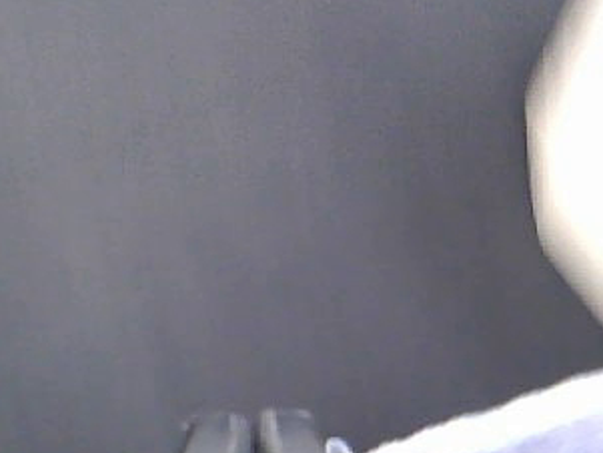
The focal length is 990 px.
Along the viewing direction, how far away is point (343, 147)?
~0.599 m.

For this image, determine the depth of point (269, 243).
~0.551 m.

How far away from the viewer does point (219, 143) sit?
~0.584 m.

